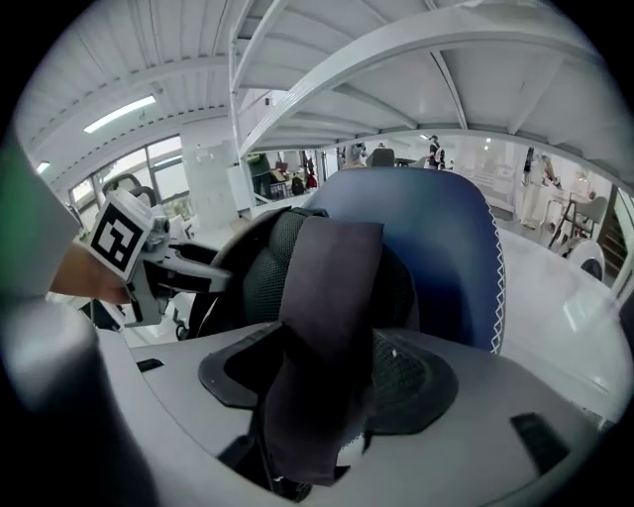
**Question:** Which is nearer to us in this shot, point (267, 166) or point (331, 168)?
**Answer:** Point (267, 166)

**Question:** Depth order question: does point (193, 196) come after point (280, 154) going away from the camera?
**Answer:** No

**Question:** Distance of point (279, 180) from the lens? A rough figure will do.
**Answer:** 3.4 metres

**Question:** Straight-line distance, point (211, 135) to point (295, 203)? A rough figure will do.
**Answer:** 4.0 metres

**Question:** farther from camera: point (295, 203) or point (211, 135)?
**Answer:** Point (211, 135)

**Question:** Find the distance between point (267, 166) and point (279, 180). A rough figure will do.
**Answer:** 0.5 metres

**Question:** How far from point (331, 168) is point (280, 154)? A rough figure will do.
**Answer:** 2.3 metres

